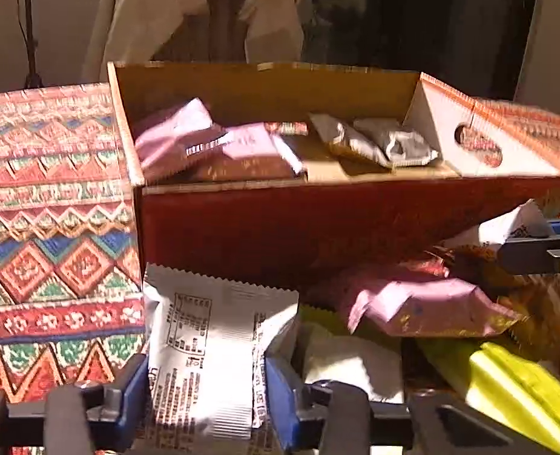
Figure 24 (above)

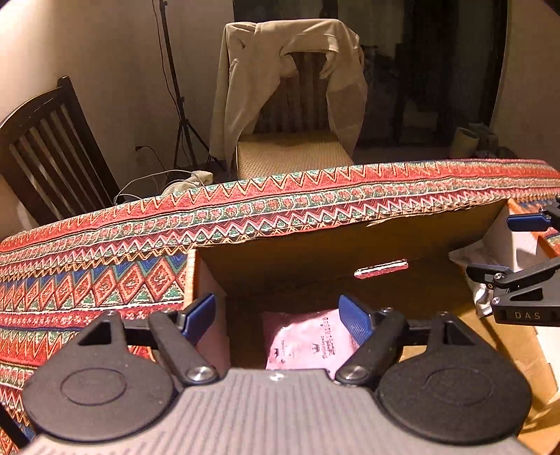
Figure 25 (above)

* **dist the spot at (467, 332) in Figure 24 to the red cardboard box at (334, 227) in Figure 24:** 8 cm
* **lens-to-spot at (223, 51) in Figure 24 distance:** 118 cm
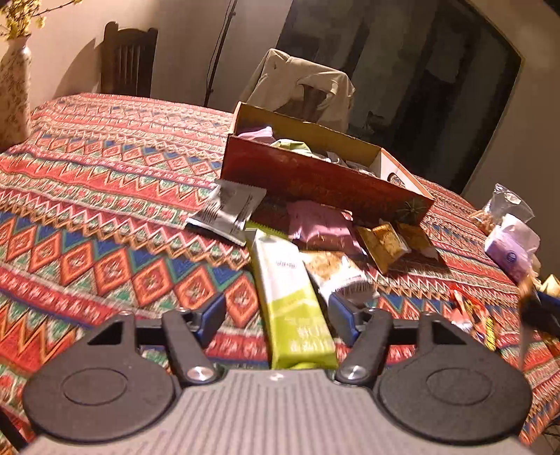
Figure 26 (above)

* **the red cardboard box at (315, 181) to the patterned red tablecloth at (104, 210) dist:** 25 cm
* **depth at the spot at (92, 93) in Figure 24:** 48 cm
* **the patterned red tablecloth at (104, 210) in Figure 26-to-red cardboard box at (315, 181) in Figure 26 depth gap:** 10 cm
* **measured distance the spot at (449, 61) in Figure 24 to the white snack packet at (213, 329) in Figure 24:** 259 cm
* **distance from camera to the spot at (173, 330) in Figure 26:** 8 cm
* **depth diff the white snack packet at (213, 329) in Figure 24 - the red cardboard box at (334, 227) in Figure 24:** -7 cm
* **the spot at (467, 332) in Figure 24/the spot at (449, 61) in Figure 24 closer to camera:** the spot at (467, 332) in Figure 24
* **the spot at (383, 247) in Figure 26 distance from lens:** 29 cm
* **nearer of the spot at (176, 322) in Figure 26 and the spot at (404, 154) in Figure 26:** the spot at (176, 322) in Figure 26
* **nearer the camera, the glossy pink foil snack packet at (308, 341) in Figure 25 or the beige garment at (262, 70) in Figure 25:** the glossy pink foil snack packet
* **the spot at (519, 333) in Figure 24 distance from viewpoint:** 20 cm
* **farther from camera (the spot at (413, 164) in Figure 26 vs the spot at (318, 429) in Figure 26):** the spot at (413, 164) in Figure 26
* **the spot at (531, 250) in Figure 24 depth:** 20 cm
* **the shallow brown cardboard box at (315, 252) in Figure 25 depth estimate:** 21 cm
